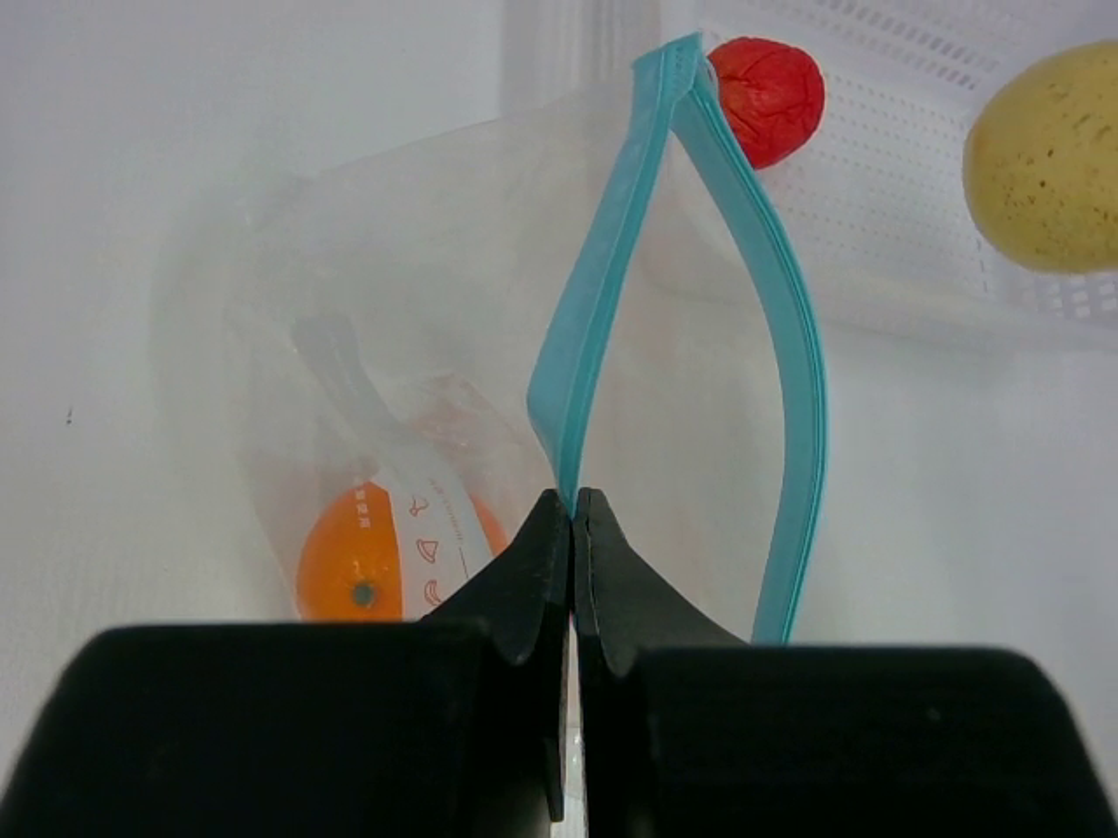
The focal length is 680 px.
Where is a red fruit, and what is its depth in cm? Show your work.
Pixel: (771, 82)
Opposite edges: (744, 37), (799, 148)
Apparent size = √((799 − 744)² + (148 − 37)²) = 124 px
Actual size ≈ 6.2 cm
Depth = focal length × actual size / apparent size = 680 × 6.2 / 124 = 34.0 cm
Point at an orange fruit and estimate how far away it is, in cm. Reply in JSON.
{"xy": [346, 580], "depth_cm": 21.5}
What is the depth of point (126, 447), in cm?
25.9
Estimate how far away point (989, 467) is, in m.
0.424
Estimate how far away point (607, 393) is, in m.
0.338
